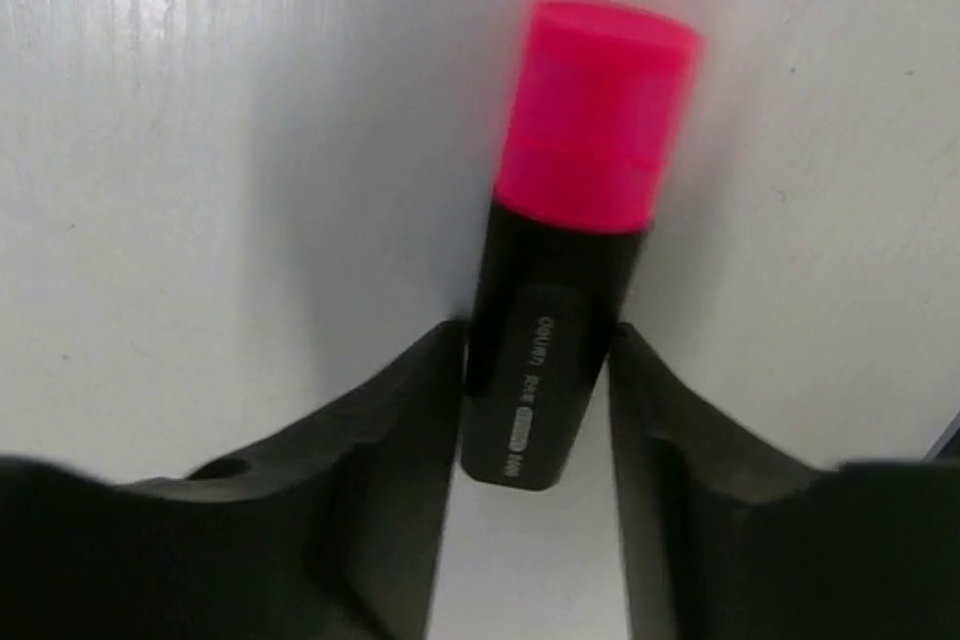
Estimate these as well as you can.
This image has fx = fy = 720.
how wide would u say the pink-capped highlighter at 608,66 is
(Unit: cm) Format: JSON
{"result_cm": 2.5}

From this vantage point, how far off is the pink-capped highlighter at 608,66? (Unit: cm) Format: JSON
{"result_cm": 10.1}

